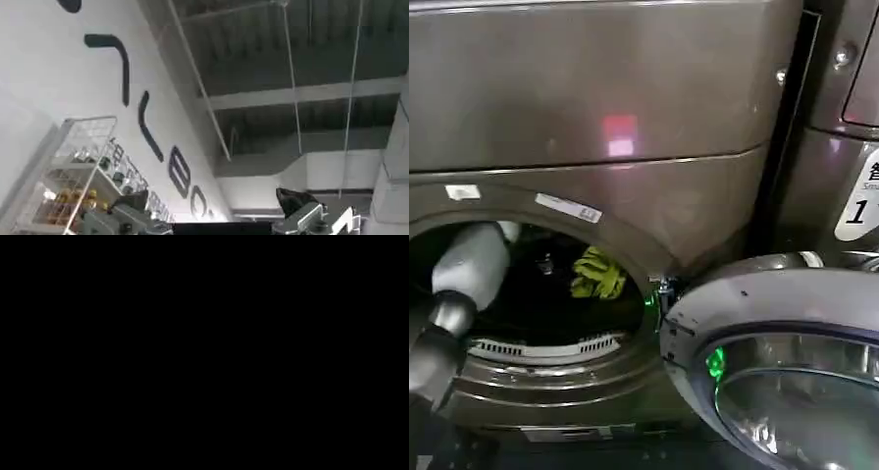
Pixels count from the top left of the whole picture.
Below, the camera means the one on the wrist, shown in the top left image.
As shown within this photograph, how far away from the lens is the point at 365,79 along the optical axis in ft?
5.984

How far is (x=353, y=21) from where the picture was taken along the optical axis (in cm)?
185.5

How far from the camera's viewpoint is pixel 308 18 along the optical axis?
1.901m

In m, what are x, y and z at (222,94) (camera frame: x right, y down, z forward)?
(0.129, -0.168, 2.132)

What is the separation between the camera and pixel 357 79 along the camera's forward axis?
184.1cm

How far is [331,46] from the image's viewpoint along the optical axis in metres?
2.019

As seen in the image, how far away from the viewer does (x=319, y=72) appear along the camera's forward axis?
1960 millimetres

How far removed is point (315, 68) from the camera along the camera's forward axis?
6.493 ft

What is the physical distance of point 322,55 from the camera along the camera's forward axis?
2.011m
